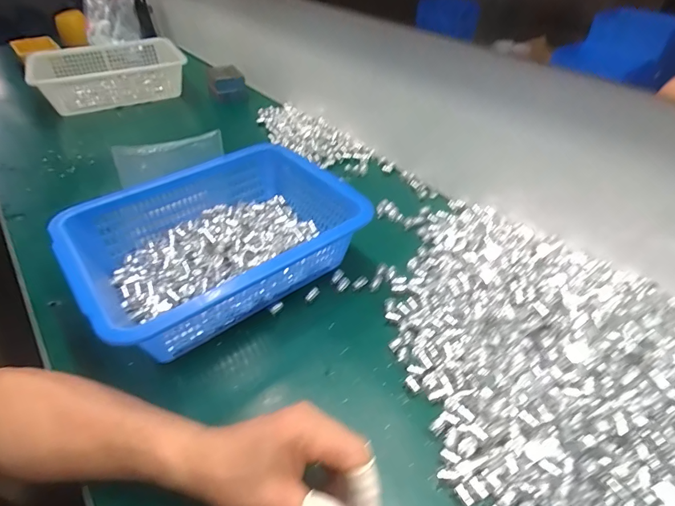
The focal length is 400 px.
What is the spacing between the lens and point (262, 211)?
54.5cm

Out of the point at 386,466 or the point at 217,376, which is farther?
the point at 217,376

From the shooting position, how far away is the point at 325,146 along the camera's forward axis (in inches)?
29.22

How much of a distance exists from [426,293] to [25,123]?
0.94 meters

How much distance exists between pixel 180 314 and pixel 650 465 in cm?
40.1

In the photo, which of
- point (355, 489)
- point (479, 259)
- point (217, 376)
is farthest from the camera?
point (479, 259)

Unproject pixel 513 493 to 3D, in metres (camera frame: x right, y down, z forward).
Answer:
(0.139, 0.190, 0.315)

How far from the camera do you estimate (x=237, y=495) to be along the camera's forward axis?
25.7cm

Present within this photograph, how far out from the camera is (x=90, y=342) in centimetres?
44.4

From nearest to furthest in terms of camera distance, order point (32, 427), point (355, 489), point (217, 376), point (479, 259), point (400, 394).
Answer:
point (355, 489), point (32, 427), point (400, 394), point (217, 376), point (479, 259)

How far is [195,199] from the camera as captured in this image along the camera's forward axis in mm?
536

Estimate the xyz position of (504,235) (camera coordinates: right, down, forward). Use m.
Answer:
(0.212, -0.022, 0.504)

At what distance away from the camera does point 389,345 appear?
422 mm

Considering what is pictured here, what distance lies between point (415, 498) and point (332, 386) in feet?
0.40

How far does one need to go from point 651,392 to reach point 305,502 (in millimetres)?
299

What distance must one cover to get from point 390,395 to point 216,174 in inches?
14.02

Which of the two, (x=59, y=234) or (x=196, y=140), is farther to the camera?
(x=196, y=140)

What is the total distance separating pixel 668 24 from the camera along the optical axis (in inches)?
67.01

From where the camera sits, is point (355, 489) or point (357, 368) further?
point (357, 368)

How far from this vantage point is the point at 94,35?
102.6cm

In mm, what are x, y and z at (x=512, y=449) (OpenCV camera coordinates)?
(145, 164, 331)

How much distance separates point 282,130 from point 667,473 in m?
0.74

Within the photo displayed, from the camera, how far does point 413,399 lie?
38.2cm
